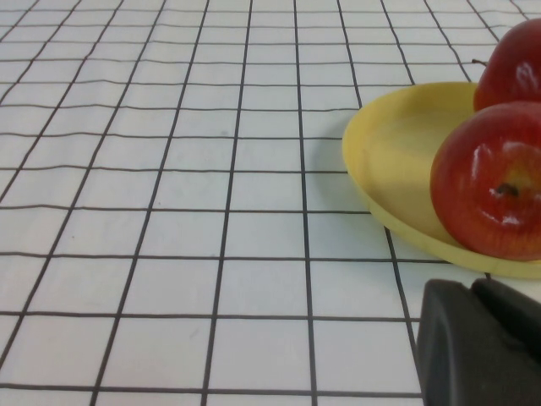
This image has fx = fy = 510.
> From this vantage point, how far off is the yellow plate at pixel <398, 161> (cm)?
35.0 centimeters
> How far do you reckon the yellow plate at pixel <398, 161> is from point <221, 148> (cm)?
12.5 centimeters
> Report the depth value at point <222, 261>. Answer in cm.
28.8 centimeters
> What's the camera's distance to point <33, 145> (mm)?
378 millimeters
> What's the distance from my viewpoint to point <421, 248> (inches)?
11.1 inches
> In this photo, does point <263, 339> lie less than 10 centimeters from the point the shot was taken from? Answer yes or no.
no
